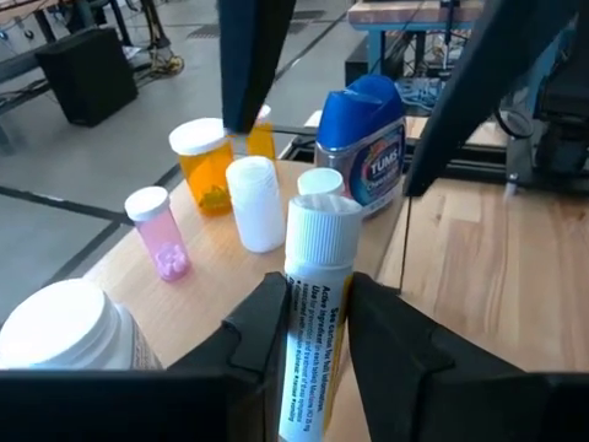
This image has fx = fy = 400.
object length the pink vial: 6 cm
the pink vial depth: 24 cm
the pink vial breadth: 2 cm
